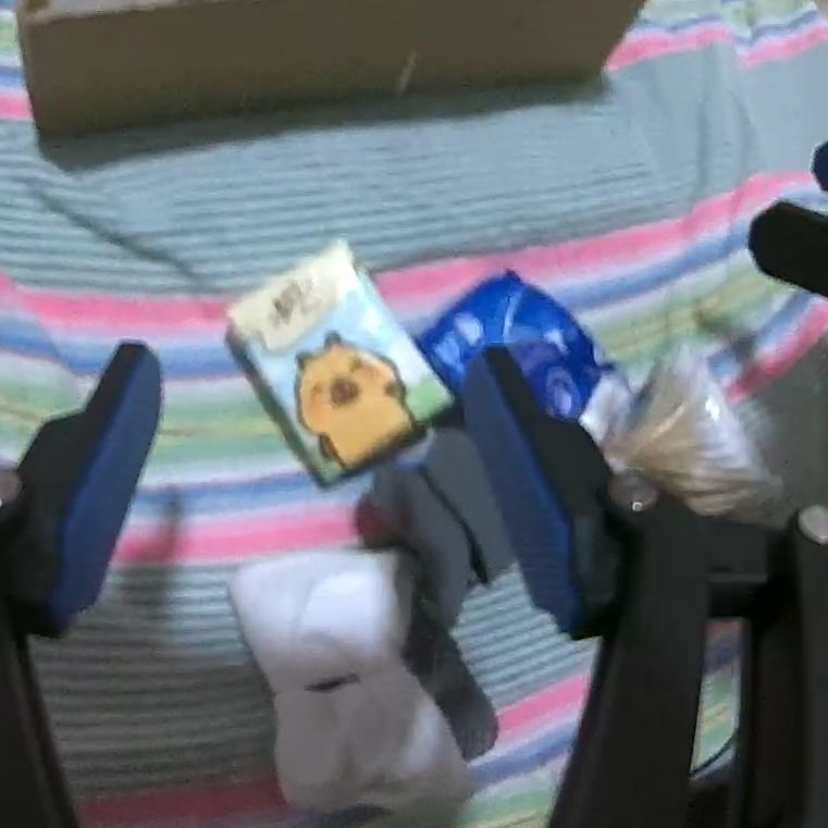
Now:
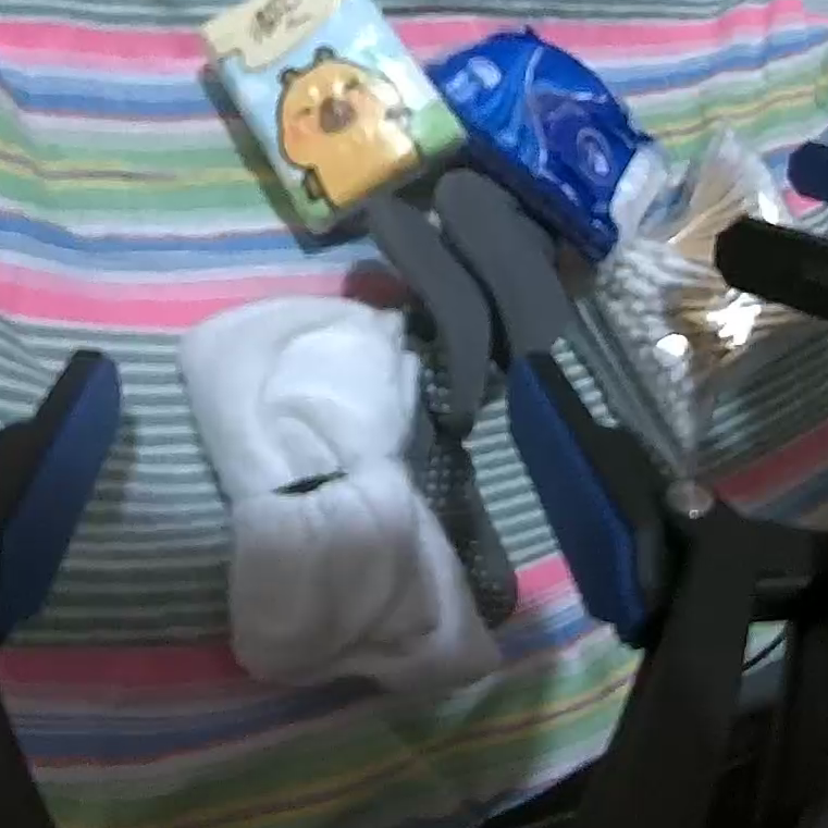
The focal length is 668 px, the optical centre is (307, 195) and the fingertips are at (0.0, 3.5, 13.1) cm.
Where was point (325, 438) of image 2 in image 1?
[343, 653]
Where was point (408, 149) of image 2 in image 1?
[403, 418]
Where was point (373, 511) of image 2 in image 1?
[380, 698]
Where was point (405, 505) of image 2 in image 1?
[404, 689]
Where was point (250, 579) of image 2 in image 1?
[290, 744]
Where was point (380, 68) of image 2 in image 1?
[379, 349]
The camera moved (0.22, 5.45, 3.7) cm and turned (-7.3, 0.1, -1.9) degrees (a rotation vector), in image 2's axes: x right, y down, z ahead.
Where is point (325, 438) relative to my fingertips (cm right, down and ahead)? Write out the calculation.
In image 1: (343, 653)
Lens distortion: too large to triangulate
Depth ≈ 12.2 cm
Right of the camera ≈ 0.3 cm
Down from the camera ≈ 4.7 cm
Offset = (right, down, depth) - fingertips = (0.3, 4.7, 12.2) - (0.0, 3.5, 13.1) = (0.3, 1.2, -0.9) cm
Is that point where the fingertips would close? yes
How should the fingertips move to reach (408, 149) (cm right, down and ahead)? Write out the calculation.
In image 1: (403, 418)
Lens distortion: small
With the camera's turn undone = (403, 418) rotated by (7.3, -0.1, 1.9) degrees = (393, 330)
Disparity in y = 330 - 149 = 181 px
Pixels from centre = 330 - 195 = 135 px
Depth = (focal length * move down - pixels from centre * move ahead) / disparity = (668 * 5.45 - 135 * 3.7) / 181 = (3640.6 - 499.5) / 181 = 3141.1 / 181 = 17.4 cm
Right of the camera = (x - centre x) * depth / focal length = (408 - 307) * 17.4 / 668 = 2.6 cm
Down from the camera = (y - centre y) * depth / focal length = (149 - 195) * 17.4 / 668 = -1.2 cm
Offset = (right, down, depth) - fingertips = (2.6, -1.2, 17.4) - (0.0, 3.5, 13.1) = (2.6, -4.7, 4.3) cm
Is that point where the fingertips would close? no
